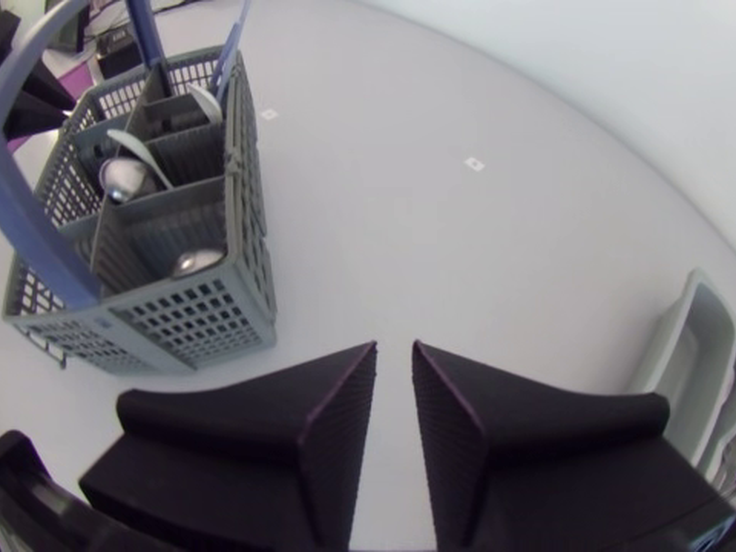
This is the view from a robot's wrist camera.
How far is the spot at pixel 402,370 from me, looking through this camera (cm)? 23.2 centimetres.
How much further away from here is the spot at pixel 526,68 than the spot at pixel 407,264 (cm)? 18.3 centimetres.
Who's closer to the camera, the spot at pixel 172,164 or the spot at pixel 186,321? The spot at pixel 186,321.
